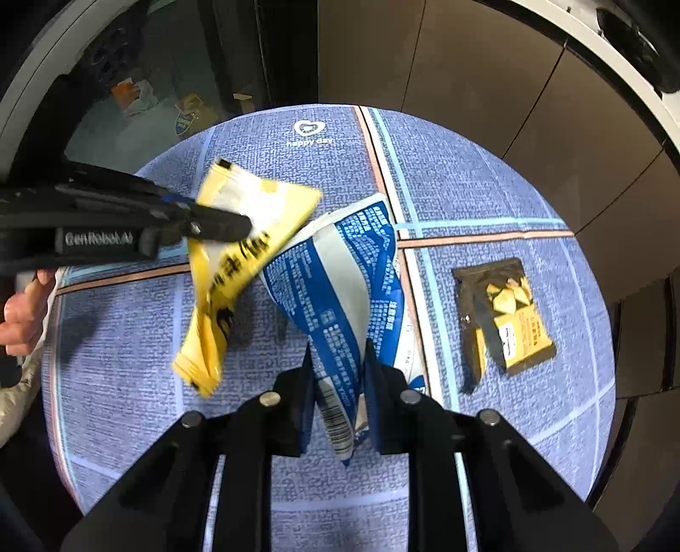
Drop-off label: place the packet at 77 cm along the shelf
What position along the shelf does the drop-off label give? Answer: 77 cm
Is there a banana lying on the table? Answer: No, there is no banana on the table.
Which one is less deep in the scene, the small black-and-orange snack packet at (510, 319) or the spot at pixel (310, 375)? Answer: the spot at pixel (310, 375)
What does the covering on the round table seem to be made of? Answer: Woven fabric
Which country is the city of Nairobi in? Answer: Kenya
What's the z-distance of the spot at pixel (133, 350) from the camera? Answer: 5.1 inches
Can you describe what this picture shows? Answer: Two black grippers hold a yellow packet and a blue and white packet over a round table with a blue plaid cover, where a dark brown and yellow packet also lies.
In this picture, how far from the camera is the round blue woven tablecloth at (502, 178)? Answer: 7.9 inches
